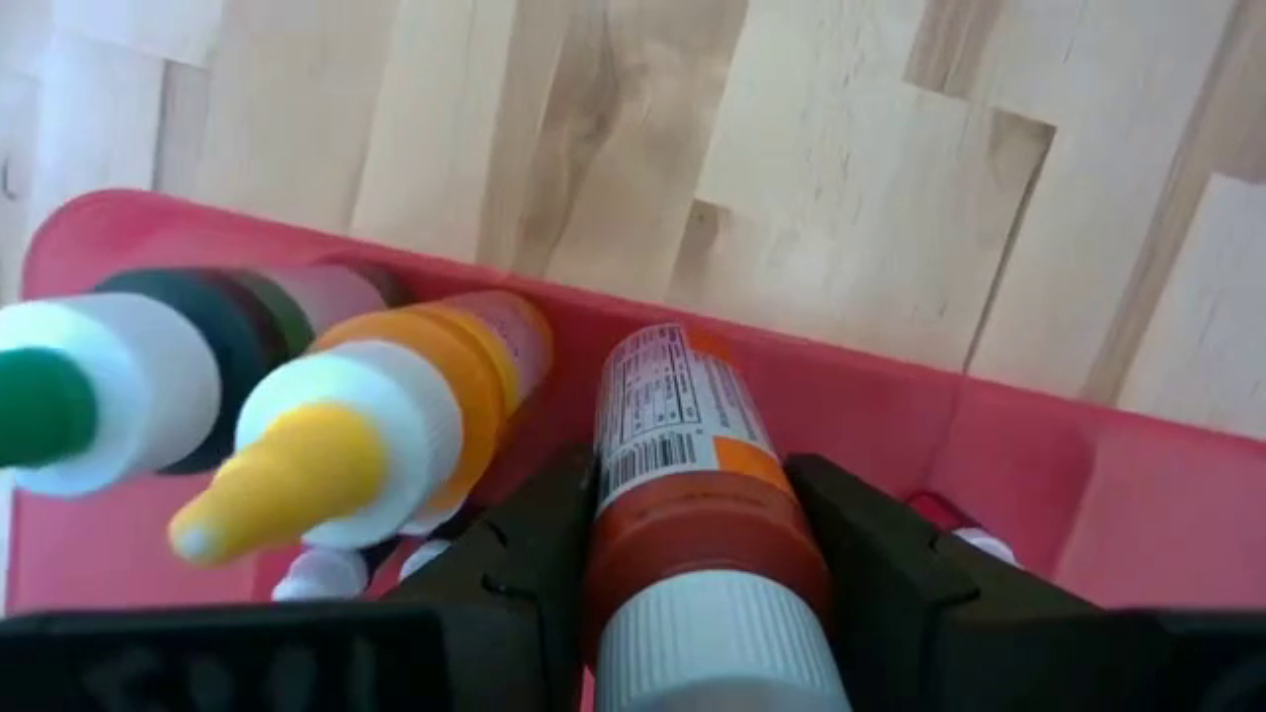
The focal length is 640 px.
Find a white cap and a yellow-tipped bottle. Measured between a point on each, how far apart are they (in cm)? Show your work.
White cap: at (715, 641), depth ≈ 6.4 cm
Yellow-tipped bottle: at (287, 485), depth ≈ 7.3 cm
Offset in the image plane ≈ 5.0 cm
Depth offset = 7.3 − 6.4 = 0.9 cm
Straight-line distance = √(offset in the image plane² + depth offset²) = √(5.0² + 0.9²) = 5.1 cm
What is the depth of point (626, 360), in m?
0.134
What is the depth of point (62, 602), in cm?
19.5
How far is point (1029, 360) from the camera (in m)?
0.179
